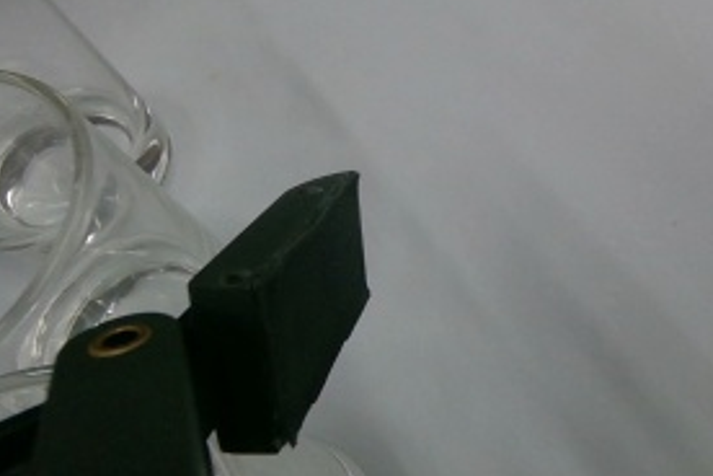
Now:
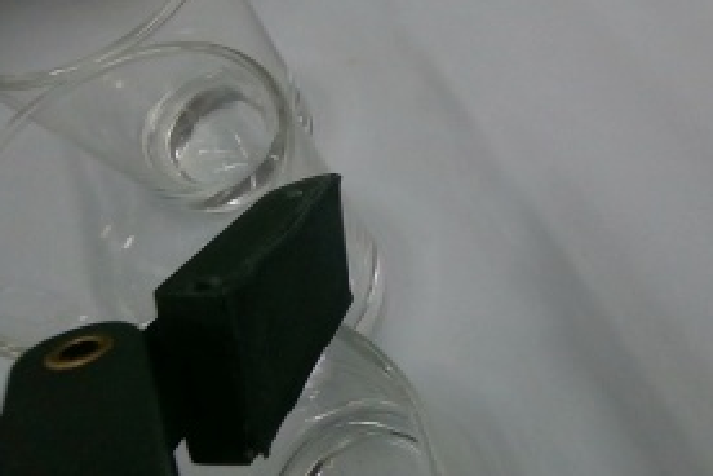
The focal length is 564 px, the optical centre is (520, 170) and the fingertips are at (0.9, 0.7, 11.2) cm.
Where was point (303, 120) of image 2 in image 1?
[159, 146]
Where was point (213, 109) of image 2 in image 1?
[45, 147]
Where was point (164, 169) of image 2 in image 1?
out of view
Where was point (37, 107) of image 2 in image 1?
out of view
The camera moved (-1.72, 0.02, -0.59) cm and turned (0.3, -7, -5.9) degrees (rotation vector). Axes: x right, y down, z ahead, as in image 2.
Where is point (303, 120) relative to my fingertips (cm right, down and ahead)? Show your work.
Match in image 1: (159, 146)
Lens distortion: small
Corrected for the turn = (159, 146) rotated by (-0.3, 7, 5.9) degrees = (253, 119)
Shift in x = 253 - 303 = -50 px
Pixels from centre = 253 - 520 = -267 px
Depth = (focal length × move right - pixels from centre × move ahead) / shift = (564 × (-1.72) - (-267) × (-0.59)) / (-50) = (-970.08 - 157.53) / (-50) = -1127.61 / (-50) = 22.6 cm
Right of the camera = (x - centre x) × depth / focal length = (303 - 520) × 22.6 / 564 = -8.7 cm
Down from the camera = (y - centre y) × depth / focal length = (120 - 170) × 22.6 / 564 = -2.0 cm
From the fingertips = (right, down, depth) - fingertips = (-8.7, -2.0, 22.6) - (0.9, 0.7, 11.2) = (-9.6, -2.7, 11.4) cm
Between the fingers? no
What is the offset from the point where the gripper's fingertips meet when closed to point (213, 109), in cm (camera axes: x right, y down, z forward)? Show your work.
Match in image 1: (45, 147)
Lens distortion: small
Corrected for the turn = (45, 147) rotated by (-0.3, 7, 5.9) degrees = (156, 111)
Shift in x = 156 - 213 = -57 px
Pixels from centre = 156 - 520 = -364 px
Depth = (focal length × move right - pixels from centre × move ahead) / shift = (564 × (-1.72) - (-364) × (-0.59)) / (-57) = (-970.08 - 214.76) / (-57) = -1184.84 / (-57) = 20.8 cm
Right of the camera = (x - centre x) × depth / focal length = (213 - 520) × 20.8 / 564 = -11.3 cm
Down from the camera = (y - centre y) × depth / focal length = (109 - 170) × 20.8 / 564 = -2.2 cm
From the fingertips = (right, down, depth) - fingertips = (-11.3, -2.2, 20.8) - (0.9, 0.7, 11.2) = (-12.2, -2.9, 9.6) cm
Between the fingers? no
